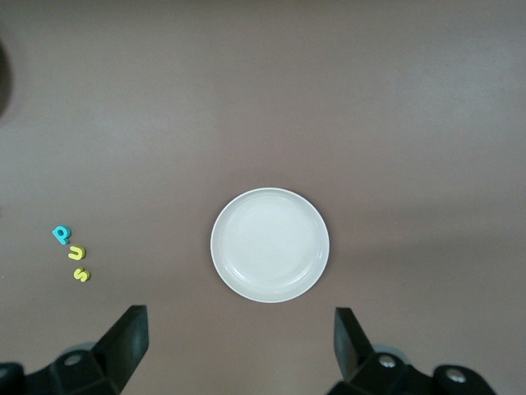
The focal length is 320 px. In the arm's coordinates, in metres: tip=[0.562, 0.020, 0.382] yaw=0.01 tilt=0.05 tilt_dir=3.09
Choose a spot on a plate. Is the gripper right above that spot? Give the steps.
Plate: pixel (269, 240)
Going straight down, the gripper lands at: (268, 208)
Offset right in the picture ~ 0.000 m
Offset up in the picture ~ -0.055 m
Picture right, in the arm's axes = (cos(yaw), sin(yaw)) = (cos(0.01), sin(0.01)) = (1.000, 0.010)
Picture up, in the arm's axes = (-sin(yaw), cos(yaw)) = (-0.010, 1.000)
Move = offset right * picture right + offset up * picture up = 0.000 * (1.000, 0.010) + (-0.055) * (-0.010, 1.000) = (0.001, -0.055) m
New position = tip + move = (0.562, 0.020) + (0.001, -0.055) = (0.563, -0.035) m
Distance to move = sqrt(0.001**2 + (-0.055)**2) = 0.055 m
Lined up (within 0.02 m)? 0.055 >= 0.02, so no
